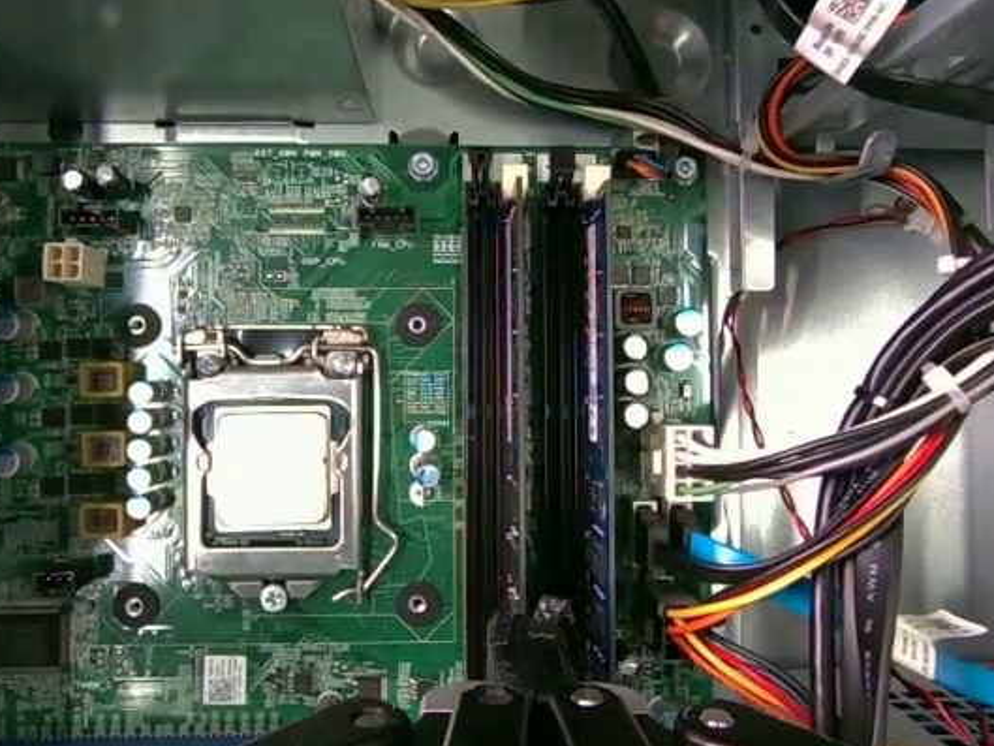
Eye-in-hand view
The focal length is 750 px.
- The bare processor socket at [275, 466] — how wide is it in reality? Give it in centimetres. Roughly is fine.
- To fit around the bare processor socket at [275, 466], the fingers should spread 5 centimetres.
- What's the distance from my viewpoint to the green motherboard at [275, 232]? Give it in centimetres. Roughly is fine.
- In this image, the depth of the green motherboard at [275, 232] is roughly 20 centimetres.
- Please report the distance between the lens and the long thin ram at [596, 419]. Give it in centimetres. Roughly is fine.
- In camera coordinates, the long thin ram at [596, 419] has a depth of 19 centimetres.
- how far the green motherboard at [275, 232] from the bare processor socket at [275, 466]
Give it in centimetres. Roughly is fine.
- Measured point to point, the green motherboard at [275, 232] and the bare processor socket at [275, 466] are 6 centimetres apart.
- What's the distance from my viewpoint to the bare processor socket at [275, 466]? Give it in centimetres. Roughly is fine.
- Measured from the camera, the bare processor socket at [275, 466] is 20 centimetres away.
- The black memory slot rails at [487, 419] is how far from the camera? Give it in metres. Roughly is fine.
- The black memory slot rails at [487, 419] has a depth from the camera of 0.20 metres.
